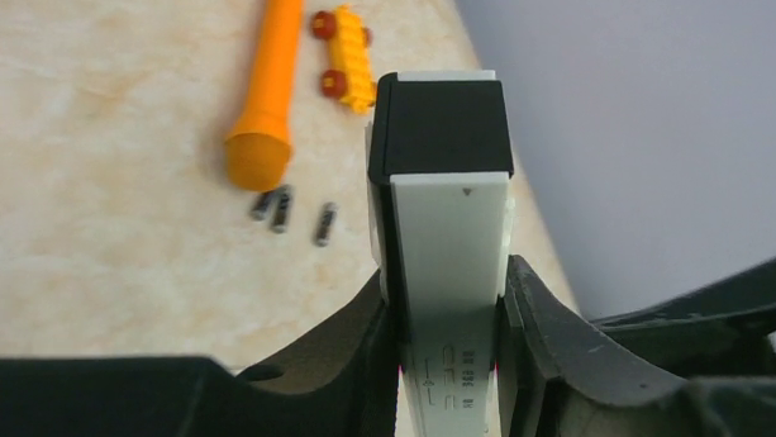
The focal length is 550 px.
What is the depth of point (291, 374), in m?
0.072
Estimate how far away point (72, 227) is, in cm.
32.8
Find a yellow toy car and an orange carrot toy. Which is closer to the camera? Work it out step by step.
Yellow toy car: pixel (348, 86), depth ≈ 53.0 cm
Orange carrot toy: pixel (260, 141), depth ≈ 40.6 cm
Depths: 40.6 < 53.0
Answer: orange carrot toy
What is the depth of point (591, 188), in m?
0.841
